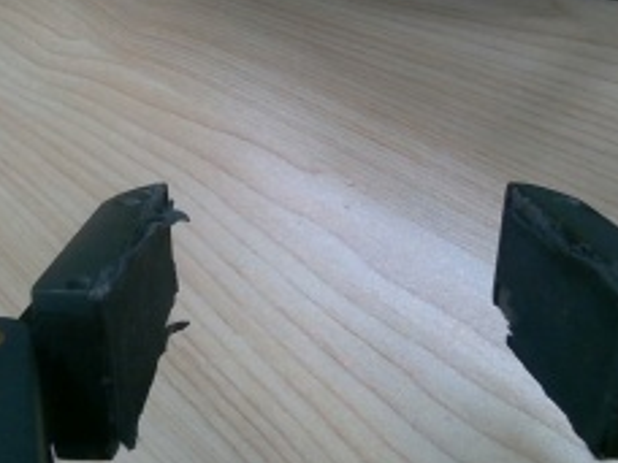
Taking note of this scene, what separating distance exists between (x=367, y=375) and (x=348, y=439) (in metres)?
0.02

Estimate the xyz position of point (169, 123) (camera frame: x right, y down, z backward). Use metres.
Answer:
(-0.056, -0.044, -0.234)

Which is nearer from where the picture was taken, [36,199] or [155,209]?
[155,209]

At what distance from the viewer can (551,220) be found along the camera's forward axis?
85 mm

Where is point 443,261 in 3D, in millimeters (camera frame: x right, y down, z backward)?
(39, 9, -175)

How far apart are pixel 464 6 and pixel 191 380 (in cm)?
16.2

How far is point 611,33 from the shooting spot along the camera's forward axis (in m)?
0.19

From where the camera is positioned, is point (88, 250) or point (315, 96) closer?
point (88, 250)

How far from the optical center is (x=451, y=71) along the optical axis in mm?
204

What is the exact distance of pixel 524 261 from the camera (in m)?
0.09

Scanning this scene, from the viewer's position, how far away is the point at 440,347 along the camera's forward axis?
165 mm

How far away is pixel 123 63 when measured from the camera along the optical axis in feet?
0.85

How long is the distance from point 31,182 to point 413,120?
0.16m

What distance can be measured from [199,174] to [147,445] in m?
0.09

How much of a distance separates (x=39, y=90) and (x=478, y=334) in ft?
0.74

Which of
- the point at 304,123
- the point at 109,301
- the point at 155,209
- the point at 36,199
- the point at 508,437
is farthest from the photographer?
the point at 36,199

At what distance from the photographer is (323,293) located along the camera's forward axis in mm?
182

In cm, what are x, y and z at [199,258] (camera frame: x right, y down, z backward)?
(-3.8, 0.9, -20.1)

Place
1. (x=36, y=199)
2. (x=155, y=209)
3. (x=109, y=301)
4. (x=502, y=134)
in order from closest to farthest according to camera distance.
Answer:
(x=109, y=301) < (x=155, y=209) < (x=502, y=134) < (x=36, y=199)

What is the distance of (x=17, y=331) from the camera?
0.07 meters

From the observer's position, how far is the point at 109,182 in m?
0.23

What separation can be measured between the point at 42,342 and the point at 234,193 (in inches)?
5.65

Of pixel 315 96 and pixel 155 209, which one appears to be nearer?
pixel 155 209
